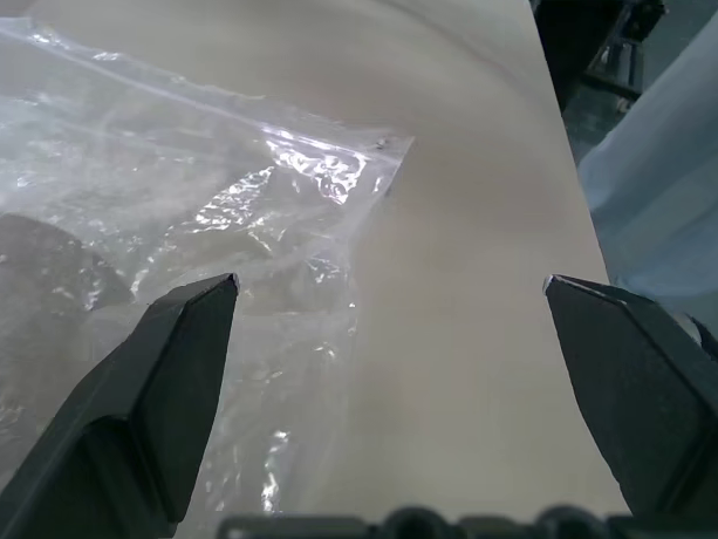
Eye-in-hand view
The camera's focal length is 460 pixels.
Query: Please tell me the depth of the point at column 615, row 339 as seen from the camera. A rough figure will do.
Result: 3 inches
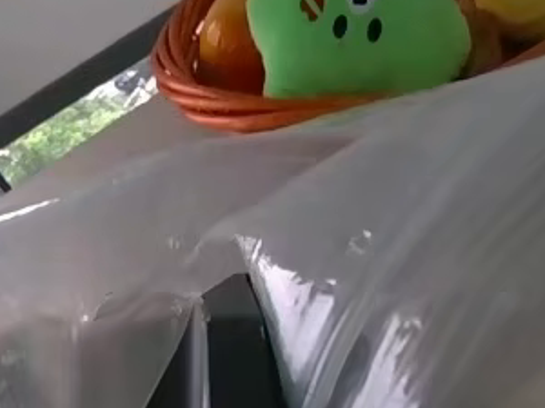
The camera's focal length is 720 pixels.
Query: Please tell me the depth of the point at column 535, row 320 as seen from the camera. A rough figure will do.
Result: 5 inches
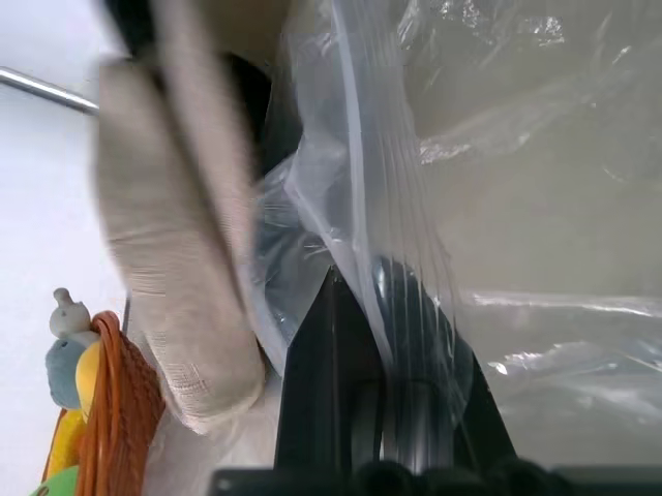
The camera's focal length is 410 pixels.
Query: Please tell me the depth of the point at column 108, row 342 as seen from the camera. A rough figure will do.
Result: 13 inches
